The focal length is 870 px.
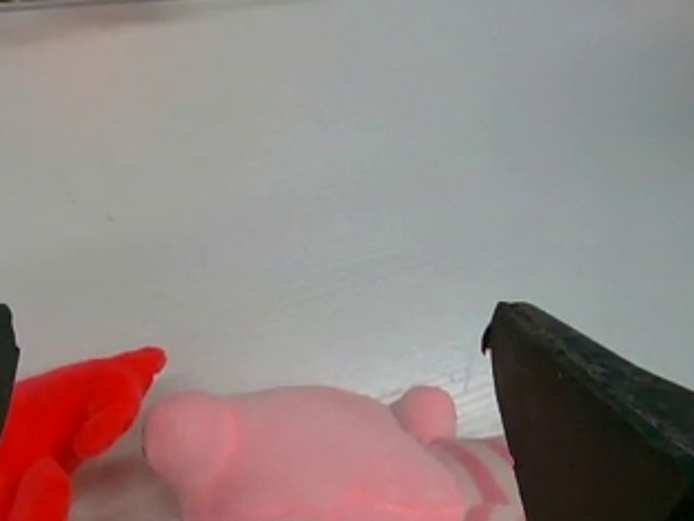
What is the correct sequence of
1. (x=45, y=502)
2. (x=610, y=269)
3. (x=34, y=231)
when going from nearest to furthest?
(x=45, y=502) < (x=34, y=231) < (x=610, y=269)

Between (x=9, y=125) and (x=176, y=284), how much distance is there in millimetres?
115

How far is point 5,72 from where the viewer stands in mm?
419

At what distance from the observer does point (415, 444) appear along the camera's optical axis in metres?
0.335

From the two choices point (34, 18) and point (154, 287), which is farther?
point (34, 18)

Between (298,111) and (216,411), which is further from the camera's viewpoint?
(298,111)

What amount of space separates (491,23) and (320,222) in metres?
0.185

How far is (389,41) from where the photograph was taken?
0.498m

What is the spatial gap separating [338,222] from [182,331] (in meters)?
0.098

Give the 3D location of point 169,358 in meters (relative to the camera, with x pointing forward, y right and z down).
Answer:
(0.383, -0.079, 0.043)

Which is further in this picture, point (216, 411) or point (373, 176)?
point (373, 176)

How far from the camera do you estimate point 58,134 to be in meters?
0.414

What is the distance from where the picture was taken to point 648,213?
19.52 inches

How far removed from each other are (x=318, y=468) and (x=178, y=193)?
17.1 centimetres

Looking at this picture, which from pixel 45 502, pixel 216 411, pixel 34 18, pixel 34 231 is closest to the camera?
pixel 45 502

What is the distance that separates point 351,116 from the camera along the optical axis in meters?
0.468

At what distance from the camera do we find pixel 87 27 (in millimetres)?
444

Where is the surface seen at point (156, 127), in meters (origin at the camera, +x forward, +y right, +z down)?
(0.431, -0.097, -0.067)

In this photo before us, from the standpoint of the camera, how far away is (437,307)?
1.419 ft

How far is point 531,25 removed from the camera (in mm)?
535

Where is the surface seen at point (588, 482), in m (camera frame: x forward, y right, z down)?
(0.106, 0.029, 0.026)

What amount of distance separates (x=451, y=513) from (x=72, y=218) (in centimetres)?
21.4

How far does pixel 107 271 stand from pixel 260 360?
81 millimetres
